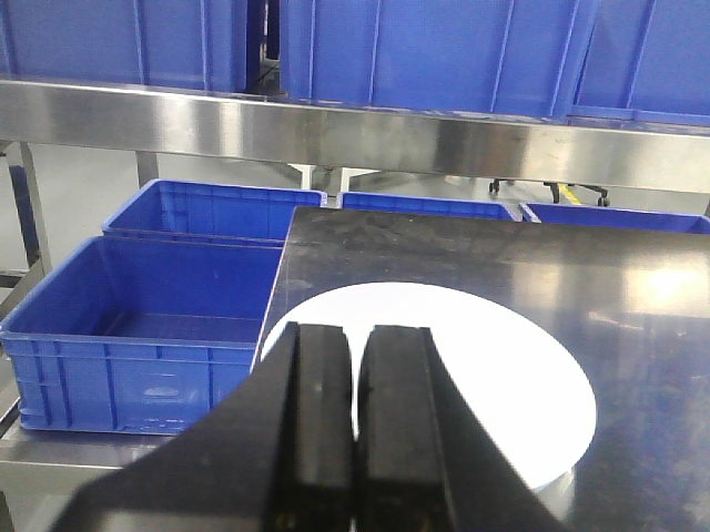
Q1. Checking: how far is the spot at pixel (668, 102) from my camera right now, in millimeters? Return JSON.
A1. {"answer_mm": 708}

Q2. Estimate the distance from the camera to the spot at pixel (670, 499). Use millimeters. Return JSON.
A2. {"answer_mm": 270}

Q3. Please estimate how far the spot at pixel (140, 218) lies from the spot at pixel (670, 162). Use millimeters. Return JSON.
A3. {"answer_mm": 1069}

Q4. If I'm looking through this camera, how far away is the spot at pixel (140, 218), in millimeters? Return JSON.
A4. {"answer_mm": 1270}

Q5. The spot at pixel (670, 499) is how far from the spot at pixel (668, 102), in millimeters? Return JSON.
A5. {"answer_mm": 591}

